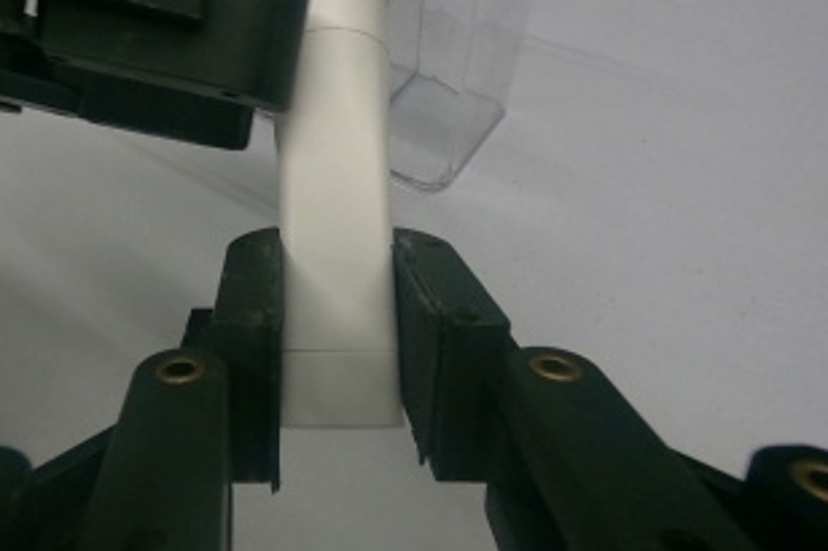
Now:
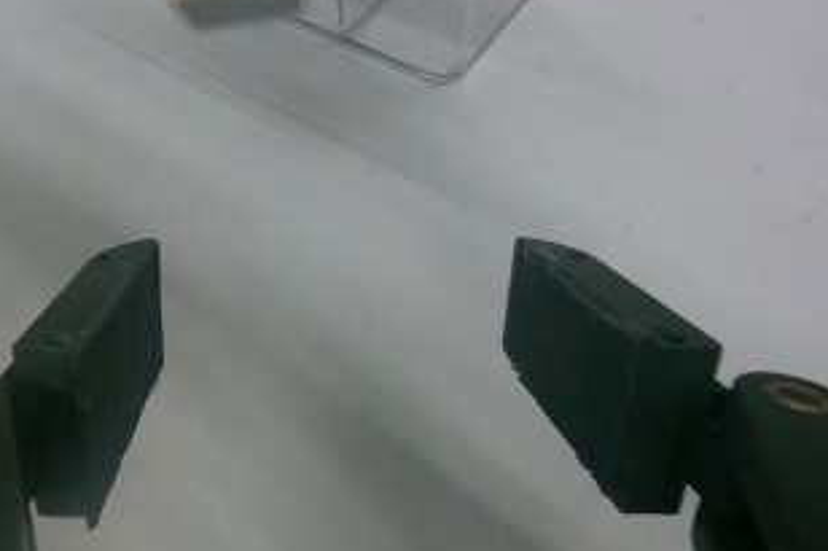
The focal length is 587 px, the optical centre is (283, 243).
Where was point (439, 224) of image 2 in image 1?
hidden
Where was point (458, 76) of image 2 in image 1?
[444, 185]
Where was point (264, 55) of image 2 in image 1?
[276, 161]
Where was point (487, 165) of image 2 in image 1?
[473, 263]
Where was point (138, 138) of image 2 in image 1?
[165, 232]
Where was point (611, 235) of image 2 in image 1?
[579, 325]
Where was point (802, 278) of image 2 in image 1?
[736, 363]
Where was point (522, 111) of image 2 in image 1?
[500, 217]
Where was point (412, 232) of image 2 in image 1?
hidden
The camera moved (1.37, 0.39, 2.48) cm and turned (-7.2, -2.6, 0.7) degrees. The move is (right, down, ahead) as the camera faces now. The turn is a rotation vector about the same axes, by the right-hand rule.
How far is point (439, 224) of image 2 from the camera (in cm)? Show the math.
In image 1: hidden, so can't triangulate
Estimated depth ≈ 16.2 cm
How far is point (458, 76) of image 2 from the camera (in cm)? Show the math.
In image 1: (444, 185)
Lens distortion: small
Without the rotation = (444, 185) rotated by (7.2, 2.6, -0.7) degrees = (476, 106)
Disparity in y = 106 − 76 = 30 px
Pixels from centre = 106 − 243 = -137 px
Depth = (focal length × move down − pixels from centre × move ahead) ÷ disparity = (587 × 0.39 − (-137) × 2.48) ÷ 30 = (228.93 − (-339.76)) ÷ 30 = 568.69 ÷ 30 = 19.0 cm
